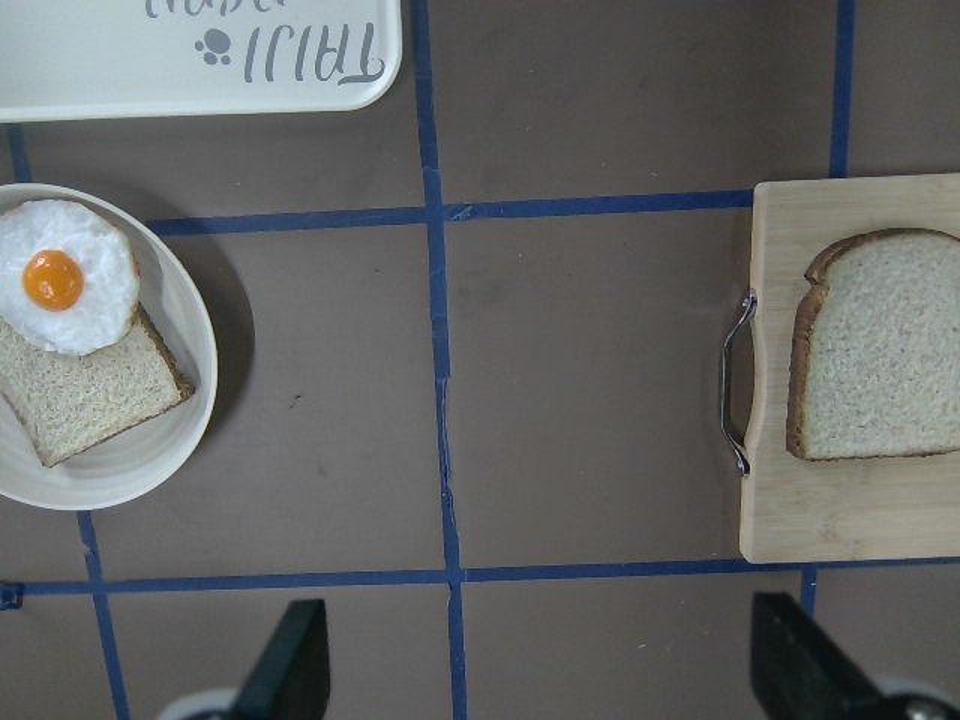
Query: How far should you strafe to line up with the plate @ <111, 473>, in inches? A rough figure will do.
Result: left by 10
Query: If the end effector should aim straight at the egg @ <68, 266>, what in-plane move is needed, in inches? A rough figure will do.
Result: left by 10 / up by 4
Query: Which direction, left or right, aligns the end effector with the bread @ <875, 359>?
Result: right
Query: What is the remaining forward travel for the fingers to reach the bread @ <875, 359>, in inches? A rough figure will do.
Result: 10
Query: 18 in forward along the gripper axis — would that still leave it short of the egg @ <68, 266>? Reply YES or NO.
Result: NO
